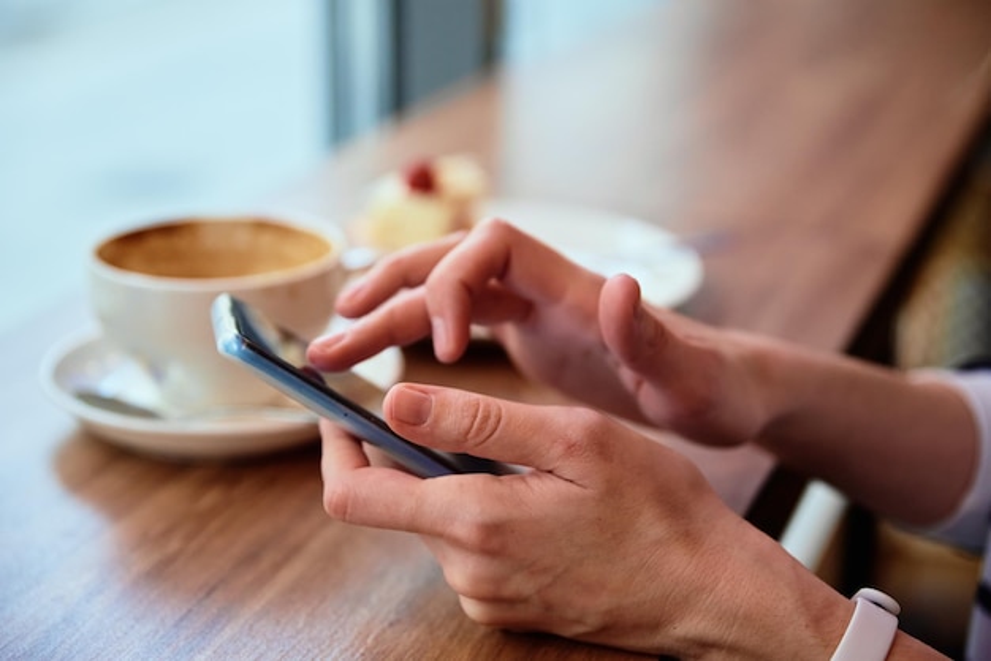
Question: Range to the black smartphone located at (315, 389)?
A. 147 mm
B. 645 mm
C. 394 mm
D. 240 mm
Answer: B

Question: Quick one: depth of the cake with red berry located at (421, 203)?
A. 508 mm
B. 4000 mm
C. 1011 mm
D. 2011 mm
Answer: C

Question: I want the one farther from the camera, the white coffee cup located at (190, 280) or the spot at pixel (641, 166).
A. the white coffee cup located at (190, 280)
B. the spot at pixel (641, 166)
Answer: B

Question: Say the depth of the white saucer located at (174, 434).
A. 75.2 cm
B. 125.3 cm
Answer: A

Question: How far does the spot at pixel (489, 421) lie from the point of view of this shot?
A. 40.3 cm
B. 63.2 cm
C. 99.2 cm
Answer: B

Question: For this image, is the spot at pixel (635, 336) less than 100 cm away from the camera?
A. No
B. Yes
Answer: B

